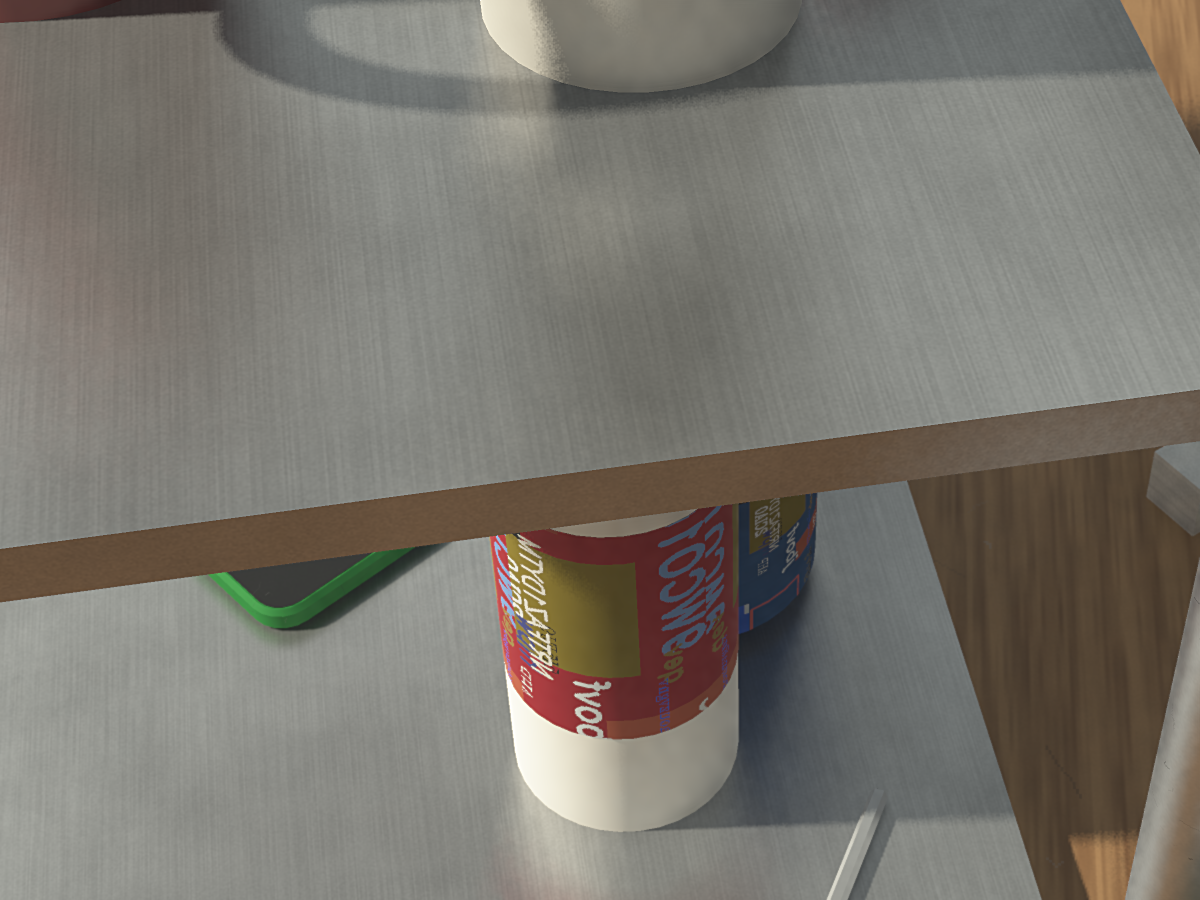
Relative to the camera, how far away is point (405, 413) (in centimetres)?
35.3

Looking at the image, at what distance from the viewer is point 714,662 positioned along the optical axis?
0.561 m

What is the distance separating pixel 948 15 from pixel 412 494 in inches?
5.79

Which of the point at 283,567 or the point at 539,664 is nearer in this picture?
the point at 539,664

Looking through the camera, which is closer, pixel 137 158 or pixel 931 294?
pixel 931 294

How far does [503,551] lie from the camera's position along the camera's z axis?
0.536 metres

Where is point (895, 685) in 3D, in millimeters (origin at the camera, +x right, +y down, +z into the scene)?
(80, 64, 623)

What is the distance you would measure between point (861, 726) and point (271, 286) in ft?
0.944

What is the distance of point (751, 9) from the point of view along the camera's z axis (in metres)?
0.402

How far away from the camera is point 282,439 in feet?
1.148

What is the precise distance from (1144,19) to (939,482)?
0.250 m

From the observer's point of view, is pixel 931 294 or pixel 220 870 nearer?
pixel 931 294

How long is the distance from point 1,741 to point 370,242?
29.5 centimetres

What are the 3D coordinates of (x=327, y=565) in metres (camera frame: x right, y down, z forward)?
(-0.078, 0.033, 0.651)

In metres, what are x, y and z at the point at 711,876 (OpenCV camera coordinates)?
(0.028, 0.109, 0.583)

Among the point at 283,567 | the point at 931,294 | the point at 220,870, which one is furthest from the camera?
the point at 283,567

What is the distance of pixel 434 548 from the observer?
66.5cm

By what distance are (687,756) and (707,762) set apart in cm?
1.1

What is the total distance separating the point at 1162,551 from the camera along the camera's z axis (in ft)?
2.189

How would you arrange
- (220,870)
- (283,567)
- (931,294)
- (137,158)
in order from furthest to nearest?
1. (283,567)
2. (220,870)
3. (137,158)
4. (931,294)

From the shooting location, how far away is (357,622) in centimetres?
64.7

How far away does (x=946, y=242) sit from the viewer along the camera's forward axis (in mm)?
375

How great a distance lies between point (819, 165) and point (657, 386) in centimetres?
6.0
